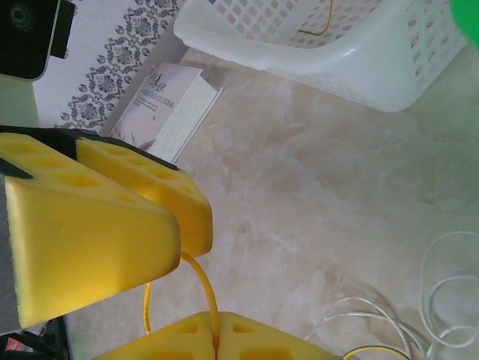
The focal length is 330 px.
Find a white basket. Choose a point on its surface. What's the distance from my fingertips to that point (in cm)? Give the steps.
Where the fingertips would meet: at (213, 329), depth ≈ 9.3 cm
White basket: at (383, 49), depth ≈ 16.4 cm
Ahead = object depth - fingertip depth = 16.4 - 9.3 = 7.1 cm
Right of the fingertips ≈ 8.6 cm
Down from the fingertips ≈ -11.3 cm
Total distance = √(ahead² + right² + down²) = √(7.1² + 8.6² + (-11.3)²) = 15.9 cm
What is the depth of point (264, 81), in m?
0.37
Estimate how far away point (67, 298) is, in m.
0.07
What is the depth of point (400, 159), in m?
0.22
